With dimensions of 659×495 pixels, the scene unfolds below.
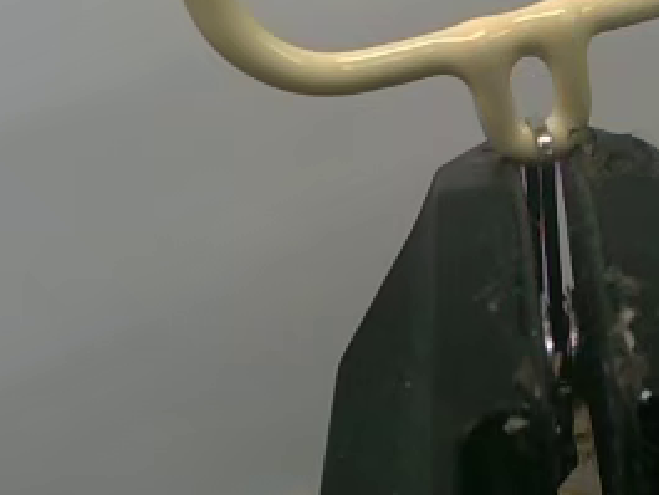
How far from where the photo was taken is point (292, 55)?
3.76 inches

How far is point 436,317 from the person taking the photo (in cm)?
7.3

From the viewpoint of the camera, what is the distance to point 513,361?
2.74 inches

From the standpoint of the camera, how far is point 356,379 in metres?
0.075

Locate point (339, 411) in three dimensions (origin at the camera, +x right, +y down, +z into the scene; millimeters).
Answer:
(1, 12, 75)

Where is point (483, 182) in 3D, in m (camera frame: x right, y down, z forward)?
(0.014, -0.006, 0.088)

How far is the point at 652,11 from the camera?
0.317 feet

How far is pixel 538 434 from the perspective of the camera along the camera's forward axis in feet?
0.221

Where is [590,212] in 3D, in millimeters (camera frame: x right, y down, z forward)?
(21, -3, 78)

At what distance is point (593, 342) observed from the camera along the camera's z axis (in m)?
0.069

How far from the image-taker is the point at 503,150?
0.095 meters

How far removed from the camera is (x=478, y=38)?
9.1 centimetres
